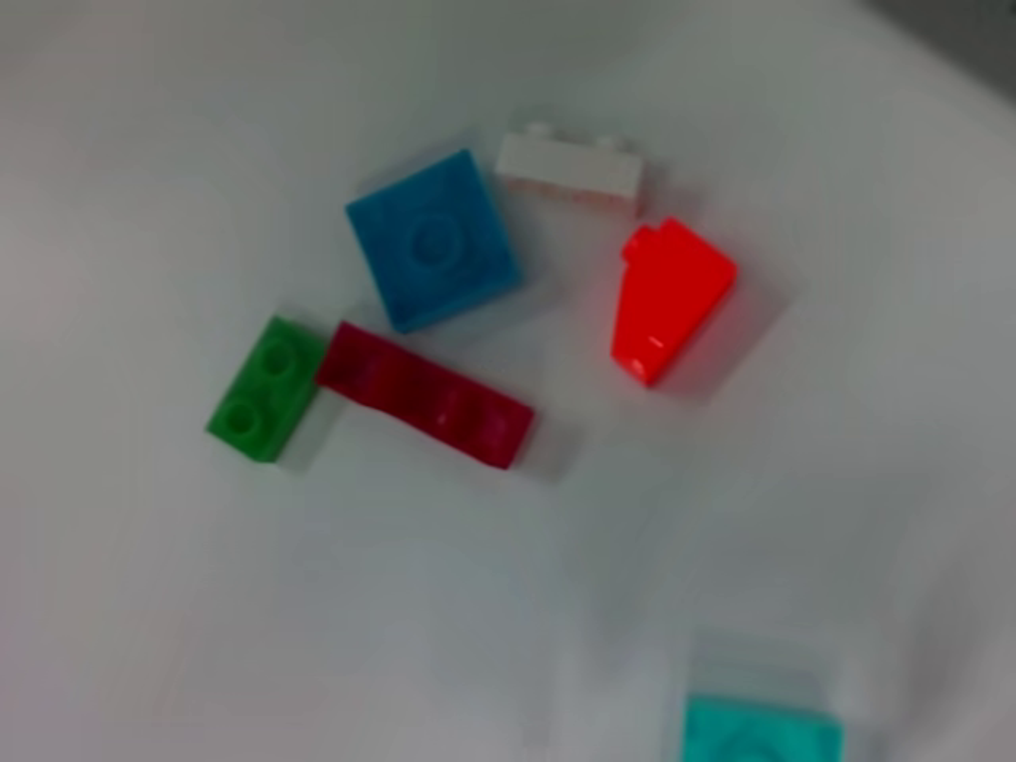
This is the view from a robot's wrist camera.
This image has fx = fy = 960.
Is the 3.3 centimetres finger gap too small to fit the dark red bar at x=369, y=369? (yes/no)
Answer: No.
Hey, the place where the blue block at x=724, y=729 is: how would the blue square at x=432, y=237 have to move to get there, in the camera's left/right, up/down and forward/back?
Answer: 6.2 centimetres to the right, 10.4 centimetres down, 1.9 centimetres back.
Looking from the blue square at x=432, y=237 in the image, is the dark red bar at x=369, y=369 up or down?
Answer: Down.
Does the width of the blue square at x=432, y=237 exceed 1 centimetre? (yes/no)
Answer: Yes.
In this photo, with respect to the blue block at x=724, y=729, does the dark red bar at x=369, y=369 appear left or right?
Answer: Left.
